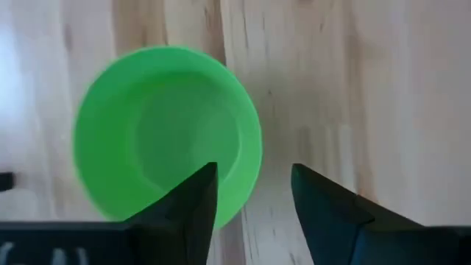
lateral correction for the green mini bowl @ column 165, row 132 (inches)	left 2.7
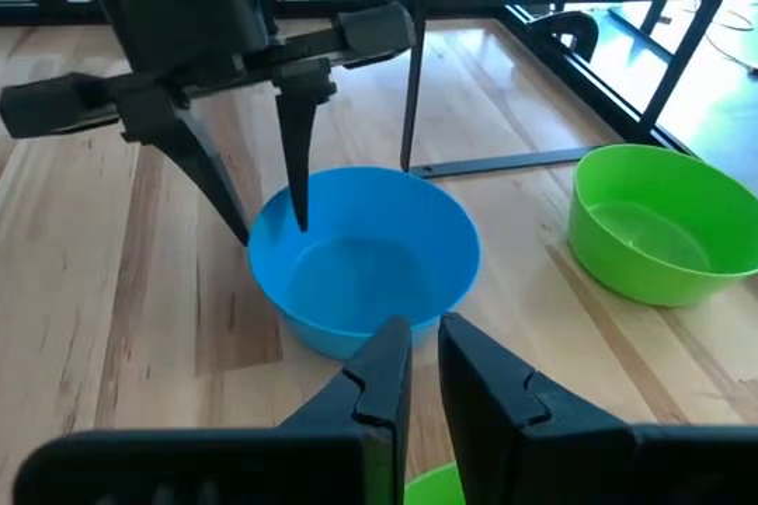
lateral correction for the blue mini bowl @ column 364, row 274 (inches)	left 0.9
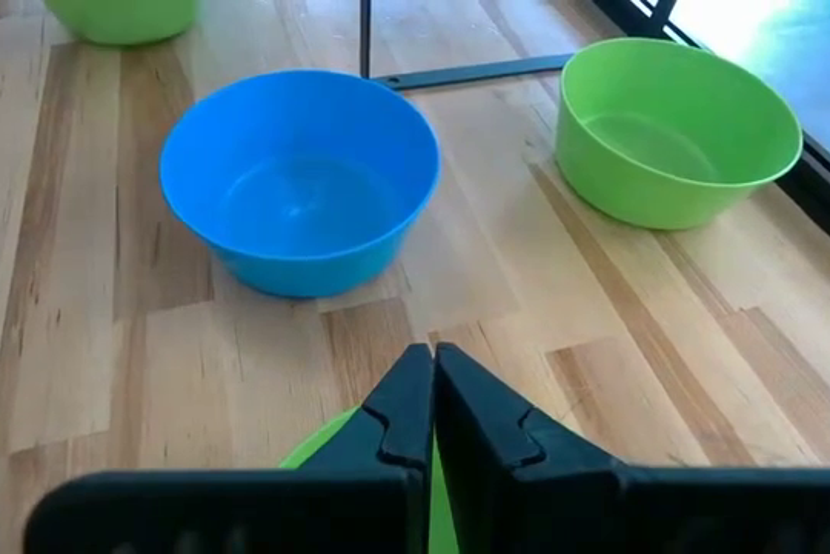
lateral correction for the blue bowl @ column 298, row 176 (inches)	left 2.3
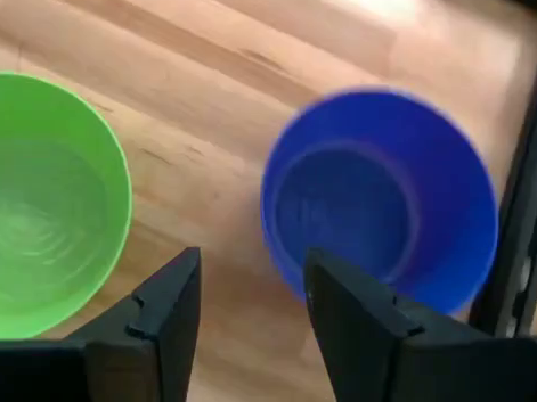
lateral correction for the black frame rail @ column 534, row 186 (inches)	right 7.5
